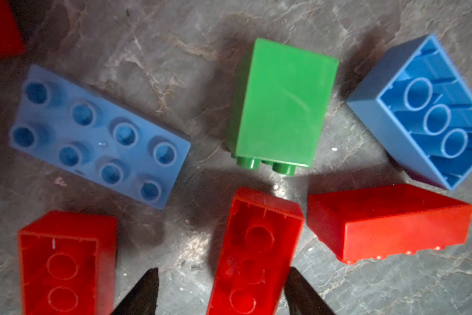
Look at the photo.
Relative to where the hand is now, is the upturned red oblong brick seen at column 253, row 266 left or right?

From the hand's current position, the upturned red oblong brick seen at column 253, row 266 is to the right.

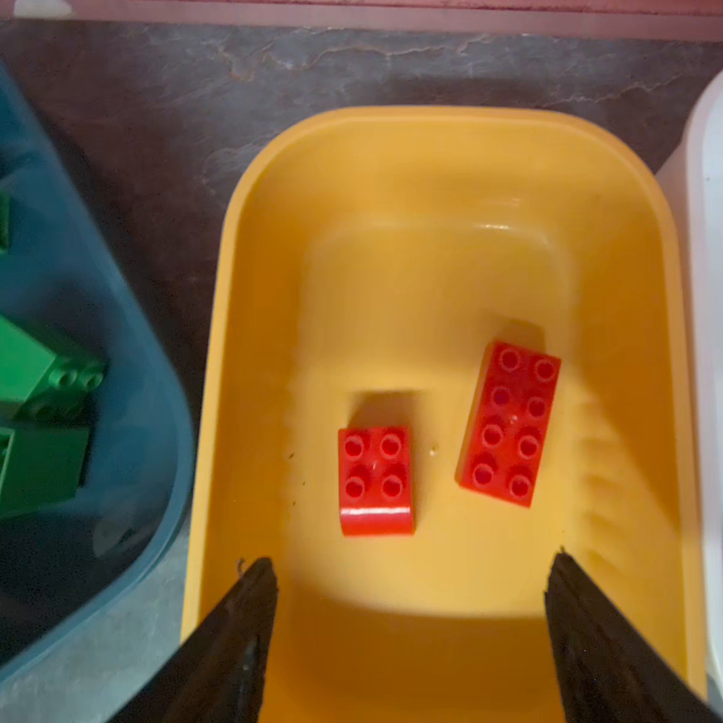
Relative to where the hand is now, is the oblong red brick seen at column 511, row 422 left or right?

From the hand's current position, the oblong red brick seen at column 511, row 422 is to the right.

